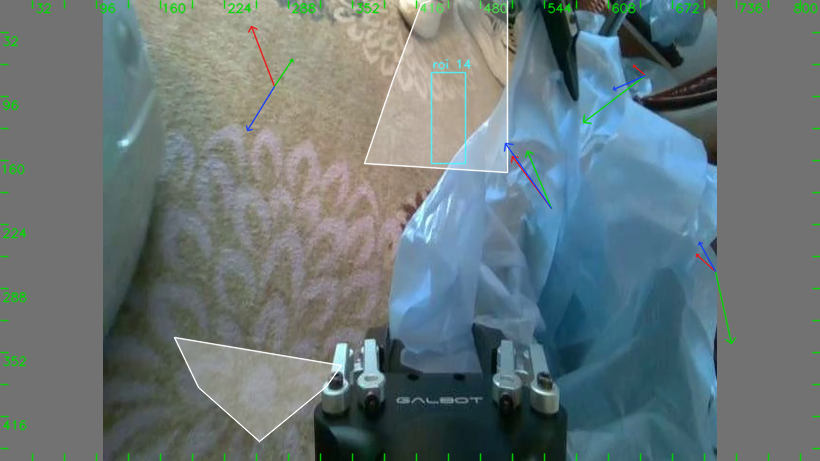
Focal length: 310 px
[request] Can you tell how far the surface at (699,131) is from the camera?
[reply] 81.7 cm
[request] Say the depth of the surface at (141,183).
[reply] 28.5 cm
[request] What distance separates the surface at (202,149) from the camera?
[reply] 42.0 cm
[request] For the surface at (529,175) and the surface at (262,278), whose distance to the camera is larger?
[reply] the surface at (262,278)
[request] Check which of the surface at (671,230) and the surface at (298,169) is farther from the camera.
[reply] the surface at (298,169)
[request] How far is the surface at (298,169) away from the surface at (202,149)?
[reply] 12.5 cm
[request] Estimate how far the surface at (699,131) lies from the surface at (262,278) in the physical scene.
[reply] 106.2 cm
